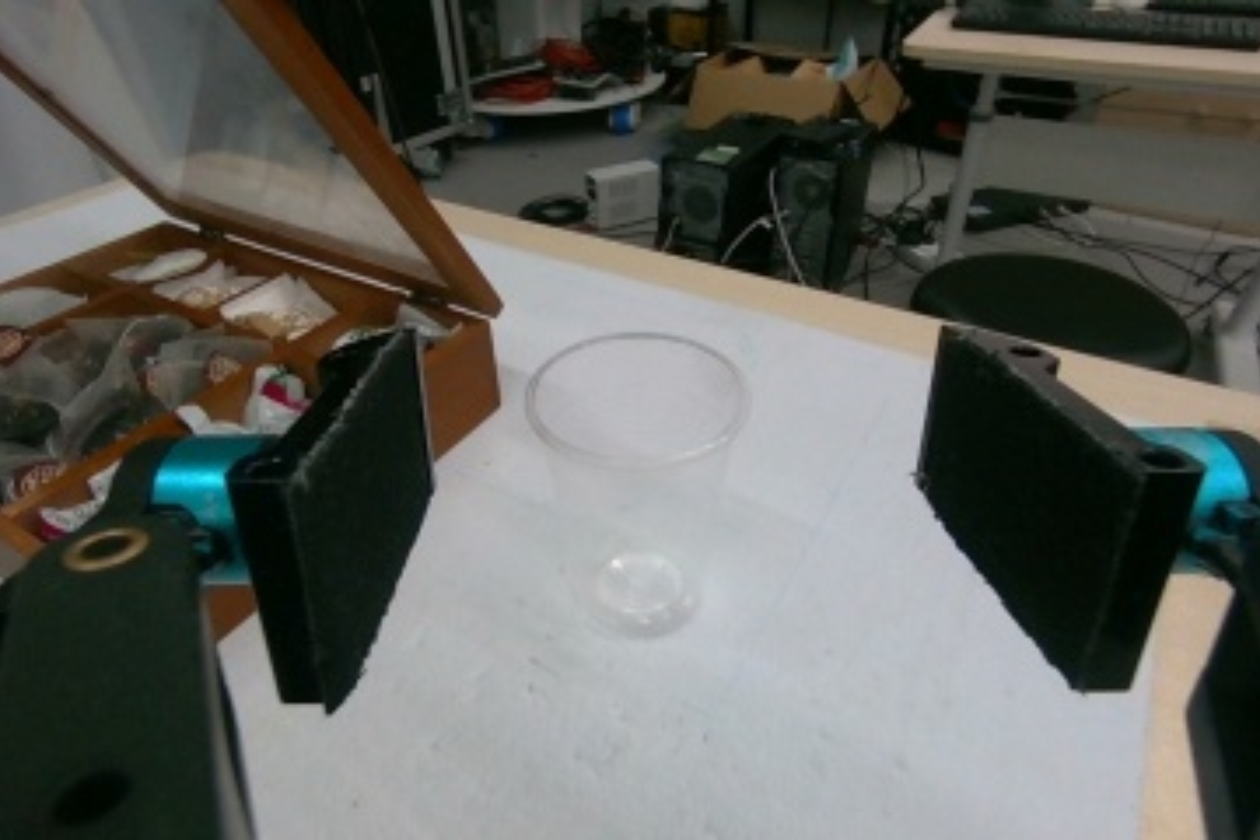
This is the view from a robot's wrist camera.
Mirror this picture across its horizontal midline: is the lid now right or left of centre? left
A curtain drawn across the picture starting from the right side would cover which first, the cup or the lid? the cup
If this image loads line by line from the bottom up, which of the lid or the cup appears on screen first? the cup
